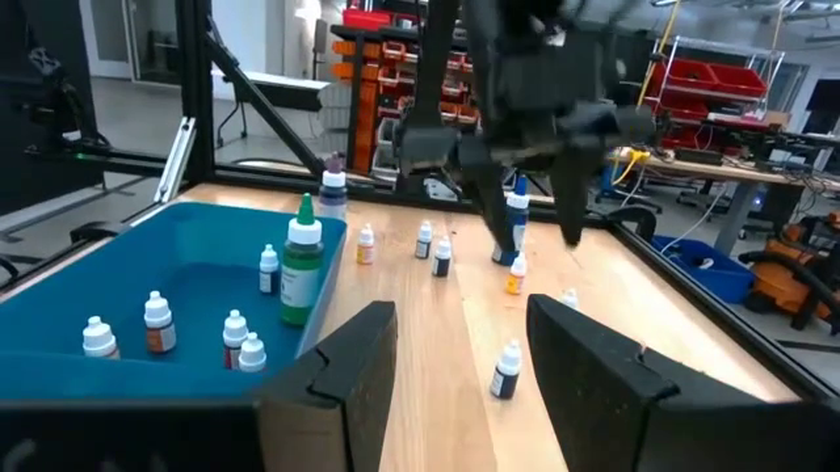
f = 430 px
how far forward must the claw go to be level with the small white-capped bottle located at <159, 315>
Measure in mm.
Approx. 176 mm.
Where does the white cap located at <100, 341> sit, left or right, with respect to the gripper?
Left.
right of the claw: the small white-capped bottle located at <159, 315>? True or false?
False.
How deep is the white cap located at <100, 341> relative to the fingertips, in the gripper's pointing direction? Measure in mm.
Approx. 134 mm.
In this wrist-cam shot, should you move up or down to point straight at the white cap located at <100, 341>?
Down.
